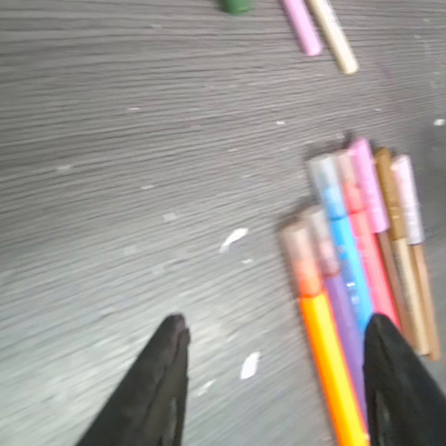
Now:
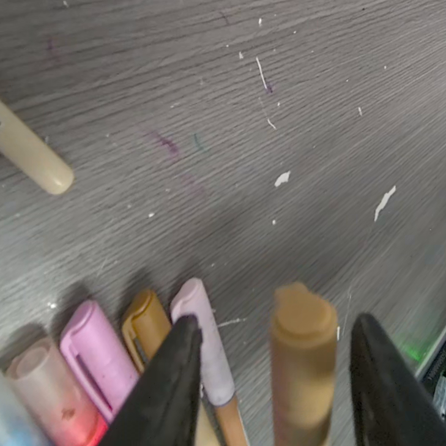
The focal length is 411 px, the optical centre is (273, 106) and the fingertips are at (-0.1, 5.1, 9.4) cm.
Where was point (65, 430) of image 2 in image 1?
[354, 195]
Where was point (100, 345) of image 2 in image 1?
[367, 159]
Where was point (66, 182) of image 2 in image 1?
[352, 70]
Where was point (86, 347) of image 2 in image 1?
[362, 157]
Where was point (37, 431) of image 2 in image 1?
[343, 190]
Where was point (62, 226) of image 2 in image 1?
[345, 95]
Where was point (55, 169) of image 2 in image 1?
[350, 61]
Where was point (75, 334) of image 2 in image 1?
[356, 148]
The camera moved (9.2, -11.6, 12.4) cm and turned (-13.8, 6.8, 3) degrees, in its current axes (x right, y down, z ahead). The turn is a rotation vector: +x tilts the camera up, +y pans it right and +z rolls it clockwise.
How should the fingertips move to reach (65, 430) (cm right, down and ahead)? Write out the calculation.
Same point in image 1: (354, 195)
Lens distortion: small
Without the rotation = (354, 195) rotated by (13.8, -6.8, -3) degrees = (305, 91)
Disparity in y = 91 - 430 = -339 px
Pixels from centre = 91 - 106 = -15 px
Depth = (focal length * move down - pixels from centre * move ahead) / disparity = (411 * (-11.6) - (-15) * 12.4) / (-339) = (-4767.6 - (-186)) / (-339) = -4581.6 / (-339) = 13.5 cm
Right of the camera ~ -6.9 cm
Down from the camera ~ 10.0 cm
Offset = (right, down, depth) - fingertips = (-6.9, 10.0, 13.5) - (-0.1, 5.1, 9.4) = (-6.8, 4.9, 4.1) cm
Between the fingers? no
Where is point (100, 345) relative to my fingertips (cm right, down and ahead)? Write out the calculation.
Same point in image 1: (367, 159)
Lens distortion: small
Without the rotation = (367, 159) rotated by (13.8, -6.8, -3) degrees = (317, 56)
Disparity in y = 56 - 345 = -289 px
Pixels from centre = 56 - 106 = -50 px
Depth = (focal length * move down - pixels from centre * move ahead) / disparity = (411 * (-11.6) - (-50) * 12.4) / (-289) = (-4767.6 - (-620)) / (-289) = -4147.6 / (-289) = 14.4 cm
Right of the camera ~ -6.1 cm
Down from the camera ~ 7.9 cm
Offset = (right, down, depth) - fingertips = (-6.1, 7.9, 14.4) - (-0.1, 5.1, 9.4) = (-6.0, 2.8, 5.0) cm
Between the fingers? no
